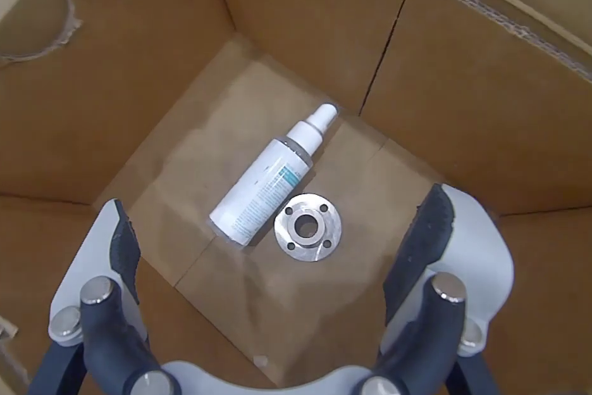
Report the point-to-point distance between the round metal flange at (309, 226) and the spray bottle at (265, 179). In centimetres, please. Just the number.
6.0
What's the z-distance of the spray bottle from the camera, in centimetres? Just the number.
23.4
Quick check: width of the spray bottle, in centimetres? Just the number.
3.9
I need the length of the spray bottle. In centimetres, please. Just the number.
13.5
How far away does the round metal flange sit from the point where this was shot, in centimetres? Just the number.
26.1
